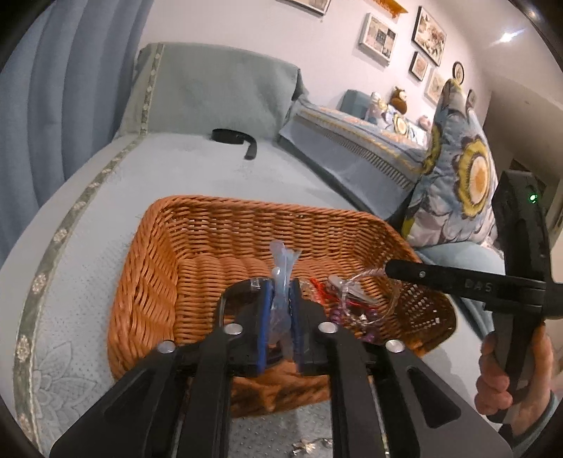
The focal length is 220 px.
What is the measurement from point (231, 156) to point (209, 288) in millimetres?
502

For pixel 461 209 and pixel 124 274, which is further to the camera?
pixel 461 209

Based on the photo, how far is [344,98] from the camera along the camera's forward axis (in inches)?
45.90

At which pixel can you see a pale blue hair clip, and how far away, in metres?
(281, 272), 0.133 metres

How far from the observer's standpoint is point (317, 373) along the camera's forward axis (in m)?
0.066

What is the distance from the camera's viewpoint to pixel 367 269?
0.891 feet

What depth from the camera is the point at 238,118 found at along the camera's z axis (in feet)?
2.820

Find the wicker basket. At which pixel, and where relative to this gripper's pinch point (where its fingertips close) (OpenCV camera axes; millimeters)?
[196,254], offset (-89, -12, 88)

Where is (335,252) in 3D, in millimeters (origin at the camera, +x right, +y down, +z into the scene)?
(71, 25, 274)

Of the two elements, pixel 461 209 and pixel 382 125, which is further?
pixel 382 125

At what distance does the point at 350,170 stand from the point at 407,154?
176 mm

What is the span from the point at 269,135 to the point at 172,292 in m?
0.937

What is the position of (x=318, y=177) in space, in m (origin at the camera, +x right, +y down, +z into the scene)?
(0.120, -0.179, 0.669)

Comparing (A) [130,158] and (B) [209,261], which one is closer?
(B) [209,261]

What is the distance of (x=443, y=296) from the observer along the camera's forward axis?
0.175 meters

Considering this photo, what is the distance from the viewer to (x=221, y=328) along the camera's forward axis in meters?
0.080

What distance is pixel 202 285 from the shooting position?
186mm

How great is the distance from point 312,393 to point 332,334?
4.8 cm

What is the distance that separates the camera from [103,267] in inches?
6.85
